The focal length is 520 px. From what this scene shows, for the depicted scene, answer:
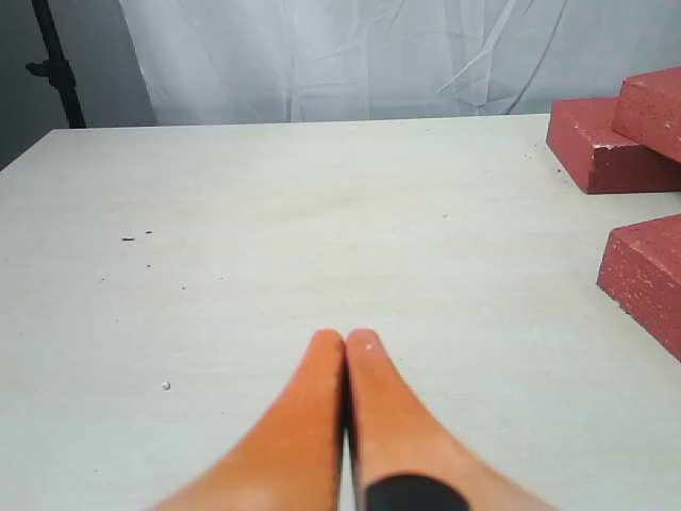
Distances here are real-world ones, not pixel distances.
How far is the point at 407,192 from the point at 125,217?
0.271m

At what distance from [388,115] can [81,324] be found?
46.5 cm

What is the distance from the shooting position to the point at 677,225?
0.360m

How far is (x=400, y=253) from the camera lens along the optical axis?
0.430 m

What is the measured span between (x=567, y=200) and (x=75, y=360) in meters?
0.424

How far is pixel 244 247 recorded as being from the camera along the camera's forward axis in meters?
0.448

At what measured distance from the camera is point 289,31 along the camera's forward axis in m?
0.644

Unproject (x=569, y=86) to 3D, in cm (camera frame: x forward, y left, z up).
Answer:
(67.5, -29.5, 18.5)

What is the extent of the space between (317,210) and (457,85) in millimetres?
302

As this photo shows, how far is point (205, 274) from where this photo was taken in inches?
16.53

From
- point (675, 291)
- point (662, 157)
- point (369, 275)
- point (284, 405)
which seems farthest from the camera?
point (662, 157)

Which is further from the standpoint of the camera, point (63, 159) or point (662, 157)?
point (63, 159)

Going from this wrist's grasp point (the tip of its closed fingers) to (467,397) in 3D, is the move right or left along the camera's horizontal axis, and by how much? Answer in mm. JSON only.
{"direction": "right", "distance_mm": 74}

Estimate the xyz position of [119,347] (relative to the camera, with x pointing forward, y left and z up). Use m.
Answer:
(0.357, 0.148, -0.079)

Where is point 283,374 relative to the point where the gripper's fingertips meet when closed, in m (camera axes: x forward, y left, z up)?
(0.211, 0.037, -0.058)

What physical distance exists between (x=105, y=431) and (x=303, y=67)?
496 mm

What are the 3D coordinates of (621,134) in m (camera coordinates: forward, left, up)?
(0.478, -0.256, 0.087)

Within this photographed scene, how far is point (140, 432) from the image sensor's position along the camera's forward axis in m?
0.301

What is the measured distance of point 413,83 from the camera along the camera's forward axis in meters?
0.675

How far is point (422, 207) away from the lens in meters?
0.489

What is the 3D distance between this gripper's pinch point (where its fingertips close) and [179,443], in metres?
0.214

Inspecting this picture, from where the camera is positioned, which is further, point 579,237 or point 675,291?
point 579,237

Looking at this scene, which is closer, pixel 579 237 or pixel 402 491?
pixel 402 491

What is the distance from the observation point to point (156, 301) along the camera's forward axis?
15.57 inches

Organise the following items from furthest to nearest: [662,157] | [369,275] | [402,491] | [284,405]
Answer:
[662,157] → [369,275] → [284,405] → [402,491]

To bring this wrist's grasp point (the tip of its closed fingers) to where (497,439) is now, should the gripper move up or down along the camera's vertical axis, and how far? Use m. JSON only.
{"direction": "down", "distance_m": 0.080}

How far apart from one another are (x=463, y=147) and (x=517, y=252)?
20.1 centimetres
